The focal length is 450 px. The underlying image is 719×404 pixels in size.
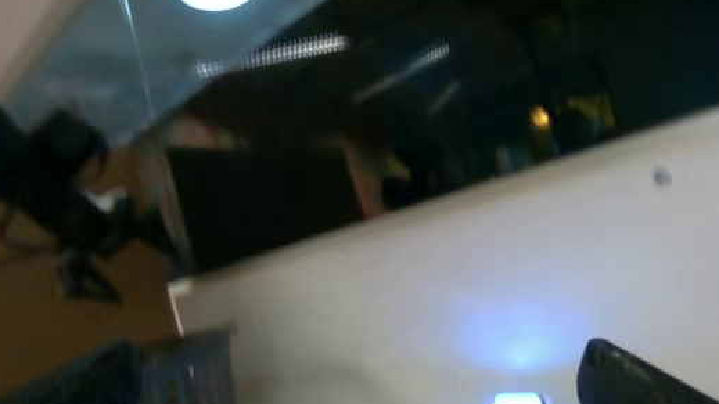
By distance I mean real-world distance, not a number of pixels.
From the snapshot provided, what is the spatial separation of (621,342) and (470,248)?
229mm

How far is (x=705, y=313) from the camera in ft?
1.739

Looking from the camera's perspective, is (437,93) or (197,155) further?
(197,155)

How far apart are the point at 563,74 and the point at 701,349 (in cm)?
40.0

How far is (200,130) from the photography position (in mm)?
1083

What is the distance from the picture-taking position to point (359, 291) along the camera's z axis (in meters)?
0.806

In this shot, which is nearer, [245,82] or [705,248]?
[705,248]

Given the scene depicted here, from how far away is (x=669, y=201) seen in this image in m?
0.542

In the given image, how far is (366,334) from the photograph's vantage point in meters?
0.806

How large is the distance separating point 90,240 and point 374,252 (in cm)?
43.1

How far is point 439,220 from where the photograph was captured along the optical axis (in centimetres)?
70.9

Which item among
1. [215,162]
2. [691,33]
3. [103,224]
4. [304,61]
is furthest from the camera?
[215,162]

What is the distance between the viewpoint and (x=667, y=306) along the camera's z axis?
551 millimetres

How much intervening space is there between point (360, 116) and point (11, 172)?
56.0 centimetres

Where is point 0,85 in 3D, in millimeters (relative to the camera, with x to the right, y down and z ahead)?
(-566, -185, 696)

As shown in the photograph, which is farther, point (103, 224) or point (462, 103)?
point (462, 103)

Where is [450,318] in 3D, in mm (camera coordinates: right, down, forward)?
(144, 185, 713)

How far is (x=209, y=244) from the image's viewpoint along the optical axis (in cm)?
110.6

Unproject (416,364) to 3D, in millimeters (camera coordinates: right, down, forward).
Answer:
(95, 272, 755)

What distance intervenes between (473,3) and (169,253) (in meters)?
0.597

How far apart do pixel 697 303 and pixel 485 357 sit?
0.285 m

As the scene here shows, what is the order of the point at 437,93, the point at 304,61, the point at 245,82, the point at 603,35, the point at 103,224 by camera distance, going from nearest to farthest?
the point at 103,224, the point at 603,35, the point at 437,93, the point at 304,61, the point at 245,82

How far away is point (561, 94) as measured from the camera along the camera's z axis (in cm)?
66.2
